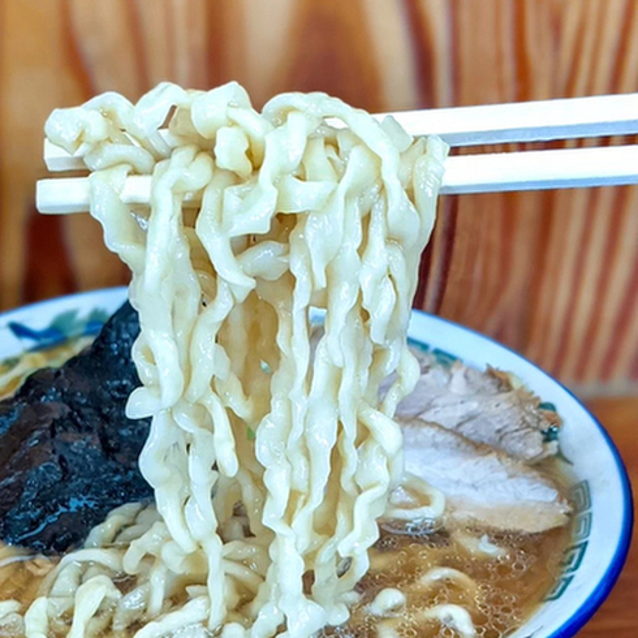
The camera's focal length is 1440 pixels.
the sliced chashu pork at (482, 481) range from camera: 38.6 centimeters
